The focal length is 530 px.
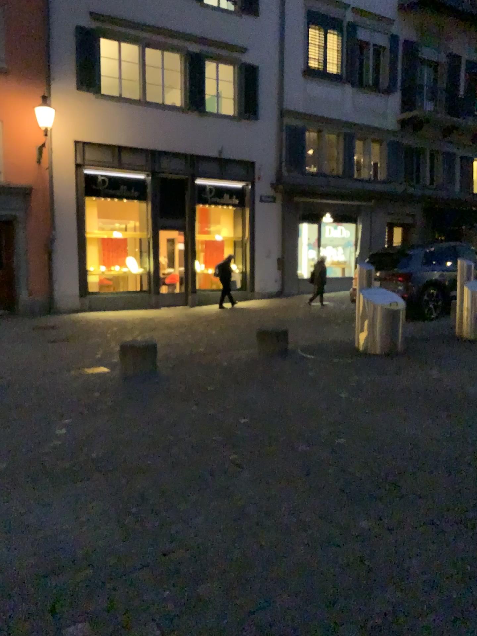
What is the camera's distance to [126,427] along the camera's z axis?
14.9 ft

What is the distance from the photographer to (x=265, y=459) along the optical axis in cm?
368

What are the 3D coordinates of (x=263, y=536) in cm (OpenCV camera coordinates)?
(13, 110, 259)

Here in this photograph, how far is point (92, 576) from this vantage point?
2.29m

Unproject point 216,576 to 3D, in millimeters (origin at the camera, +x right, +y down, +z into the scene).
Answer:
(-91, 1130, 2266)

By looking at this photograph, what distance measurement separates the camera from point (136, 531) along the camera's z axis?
268cm

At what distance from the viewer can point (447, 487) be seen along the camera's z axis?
3119 millimetres

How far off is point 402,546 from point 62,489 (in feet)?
6.51

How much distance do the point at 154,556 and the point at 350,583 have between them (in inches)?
34.7

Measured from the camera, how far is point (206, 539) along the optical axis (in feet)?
8.46

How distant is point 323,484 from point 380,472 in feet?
1.38

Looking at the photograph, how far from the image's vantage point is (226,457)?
148 inches

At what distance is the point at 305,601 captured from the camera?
208cm

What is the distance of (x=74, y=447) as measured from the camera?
403 cm

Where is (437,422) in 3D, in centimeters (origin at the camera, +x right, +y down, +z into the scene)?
(162, 90, 431)
